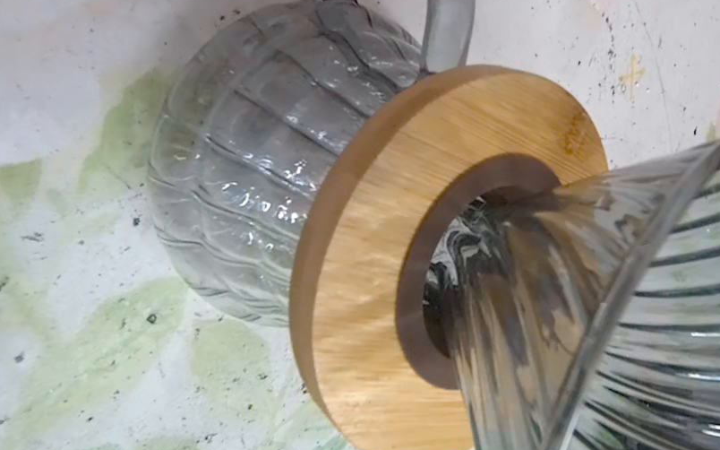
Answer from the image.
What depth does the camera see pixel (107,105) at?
Depth: 20.8 cm.
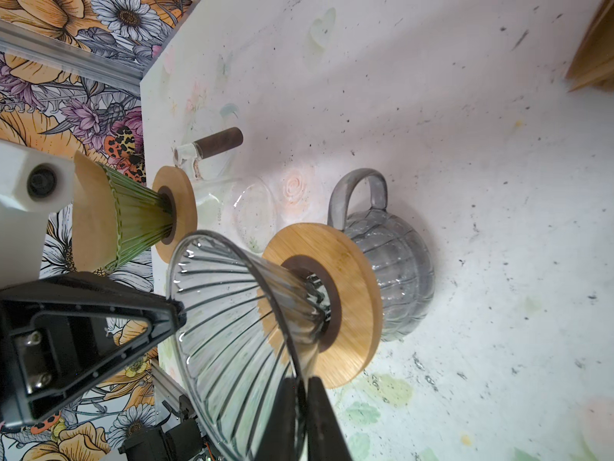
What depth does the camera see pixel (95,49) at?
Depth: 61.7 cm.
